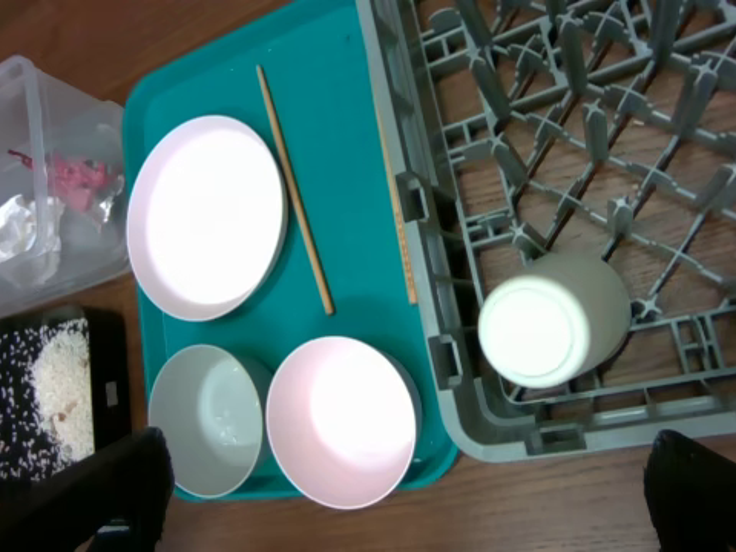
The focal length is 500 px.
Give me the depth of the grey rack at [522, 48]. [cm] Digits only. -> 34.5
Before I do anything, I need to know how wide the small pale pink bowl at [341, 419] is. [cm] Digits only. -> 11.1
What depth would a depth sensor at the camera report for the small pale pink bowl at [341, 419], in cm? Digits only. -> 39.0
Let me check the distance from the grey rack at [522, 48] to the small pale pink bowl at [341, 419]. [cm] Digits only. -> 30.4
